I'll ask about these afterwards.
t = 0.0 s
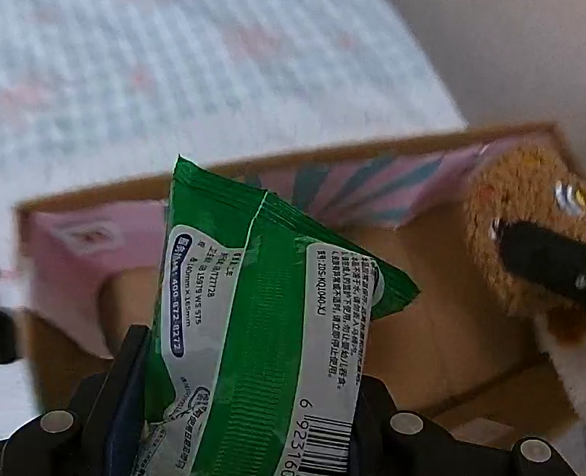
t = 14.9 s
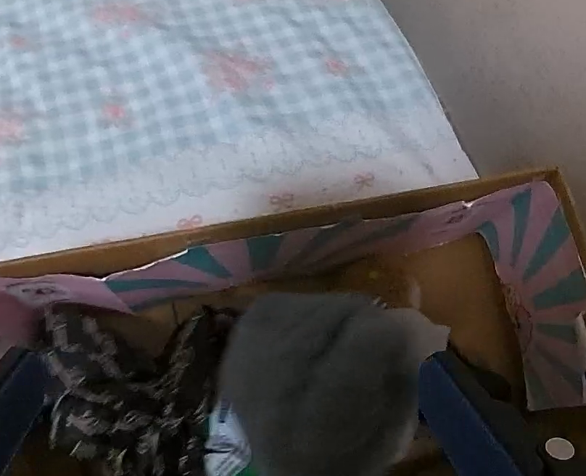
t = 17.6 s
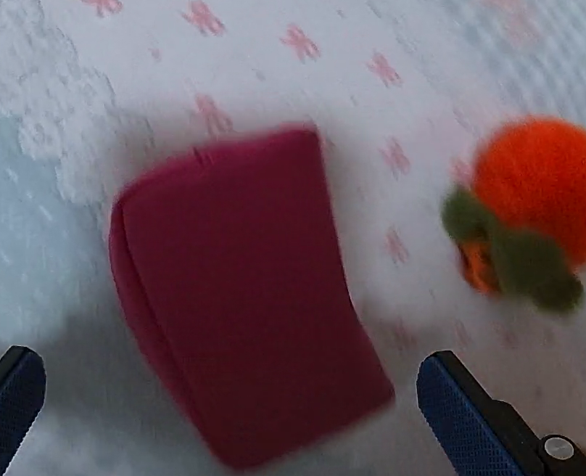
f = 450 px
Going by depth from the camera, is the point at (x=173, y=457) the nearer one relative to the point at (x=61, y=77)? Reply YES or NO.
NO

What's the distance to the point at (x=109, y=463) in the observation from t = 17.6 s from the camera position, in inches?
about 5.4 in

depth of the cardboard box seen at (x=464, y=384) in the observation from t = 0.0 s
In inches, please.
about 10.9 in

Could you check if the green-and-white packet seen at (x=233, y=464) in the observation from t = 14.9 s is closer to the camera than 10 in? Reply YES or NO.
YES

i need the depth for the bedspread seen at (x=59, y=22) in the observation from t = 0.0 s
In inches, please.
about 12.4 in

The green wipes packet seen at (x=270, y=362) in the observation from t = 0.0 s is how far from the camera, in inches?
about 3.6 in

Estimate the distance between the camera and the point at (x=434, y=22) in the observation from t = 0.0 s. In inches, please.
about 22.6 in

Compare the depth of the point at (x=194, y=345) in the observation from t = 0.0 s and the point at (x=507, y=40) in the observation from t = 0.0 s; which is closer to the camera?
the point at (x=194, y=345) in the observation from t = 0.0 s

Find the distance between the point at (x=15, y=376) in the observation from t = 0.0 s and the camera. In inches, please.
about 9.4 in

